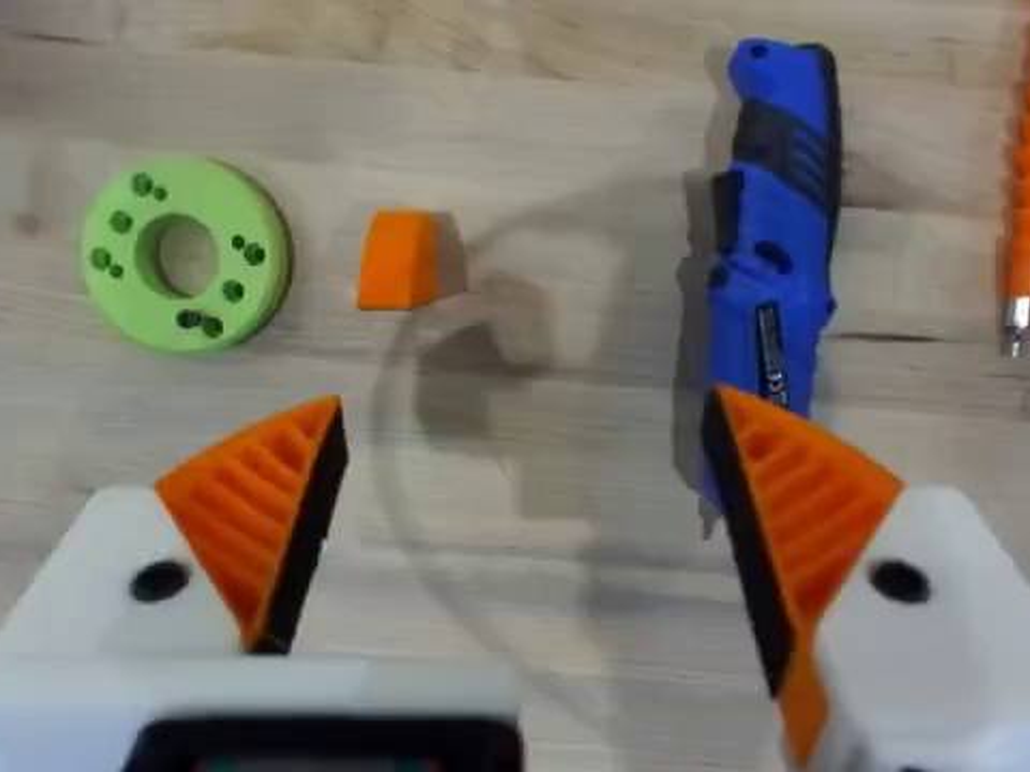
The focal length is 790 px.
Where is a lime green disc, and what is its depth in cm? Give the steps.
Location: (170, 189)
Edge pixels: (82, 255), (288, 255)
Size in the image = 288 − 82 = 206 px
Actual size ≈ 9.2 cm
Depth = focal length × actual size ÷ size in the image = 790 × 9.2 ÷ 206 = 35.3 cm
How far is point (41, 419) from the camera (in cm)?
37.9
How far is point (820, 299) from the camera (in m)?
0.329
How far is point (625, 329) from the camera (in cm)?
36.8
